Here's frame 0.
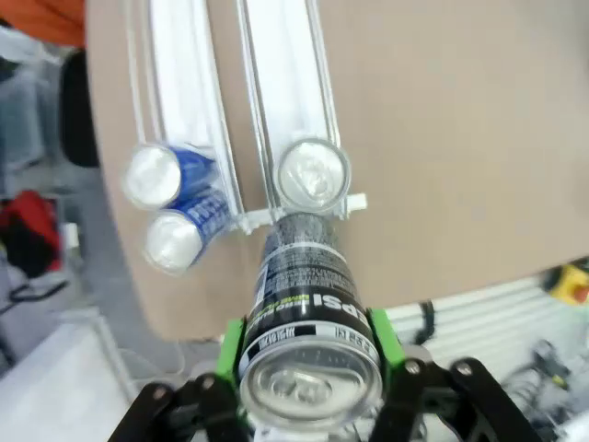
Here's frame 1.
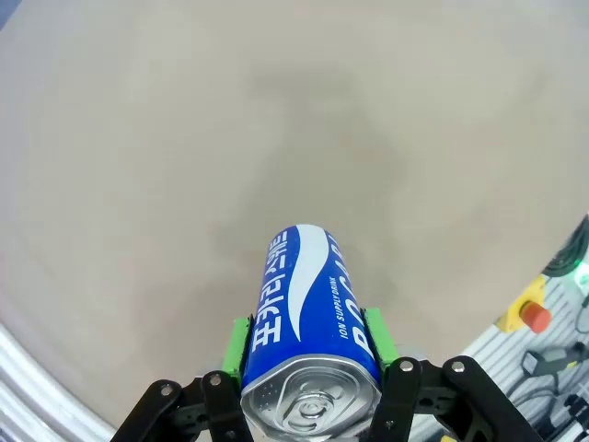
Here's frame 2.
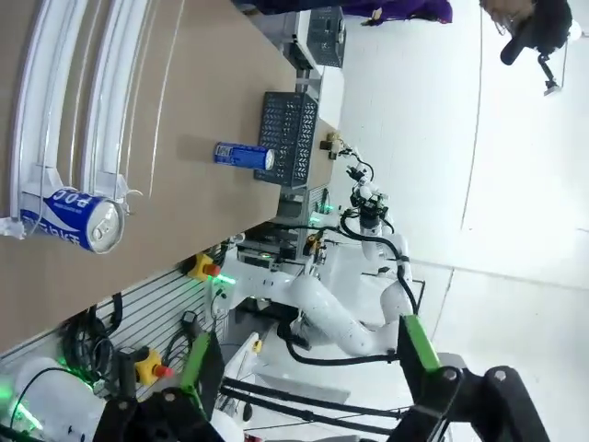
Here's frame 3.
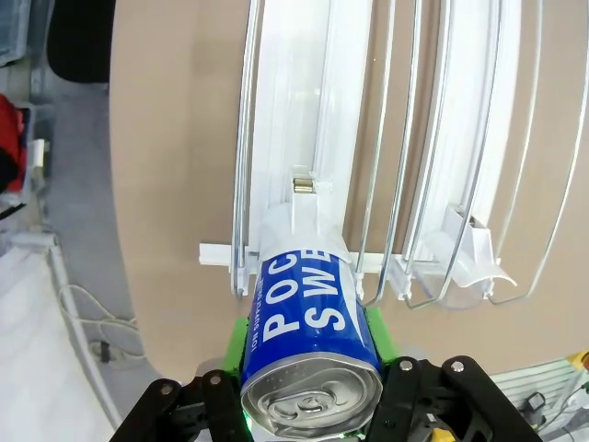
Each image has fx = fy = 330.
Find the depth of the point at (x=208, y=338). ~27.4 cm
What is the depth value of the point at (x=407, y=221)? ~23.2 cm
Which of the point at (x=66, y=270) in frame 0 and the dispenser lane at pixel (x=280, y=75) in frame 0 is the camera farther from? The point at (x=66, y=270) in frame 0
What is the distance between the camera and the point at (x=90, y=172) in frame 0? ~127.0 cm
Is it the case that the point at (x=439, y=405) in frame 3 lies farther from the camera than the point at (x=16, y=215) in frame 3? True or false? False
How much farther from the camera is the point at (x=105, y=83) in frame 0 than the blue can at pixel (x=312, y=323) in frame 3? 24.0 cm
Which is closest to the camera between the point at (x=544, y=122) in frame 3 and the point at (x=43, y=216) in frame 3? The point at (x=544, y=122) in frame 3
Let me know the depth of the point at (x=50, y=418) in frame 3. ~108.5 cm
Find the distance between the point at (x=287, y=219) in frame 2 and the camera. ~284.1 cm
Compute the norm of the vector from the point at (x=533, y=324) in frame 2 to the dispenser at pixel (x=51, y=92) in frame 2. ~544.1 cm
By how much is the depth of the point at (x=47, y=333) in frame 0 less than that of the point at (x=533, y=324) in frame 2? 241.0 cm
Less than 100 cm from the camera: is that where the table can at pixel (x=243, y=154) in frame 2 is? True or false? True
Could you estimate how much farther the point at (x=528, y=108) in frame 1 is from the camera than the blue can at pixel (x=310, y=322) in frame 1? ~14.1 cm
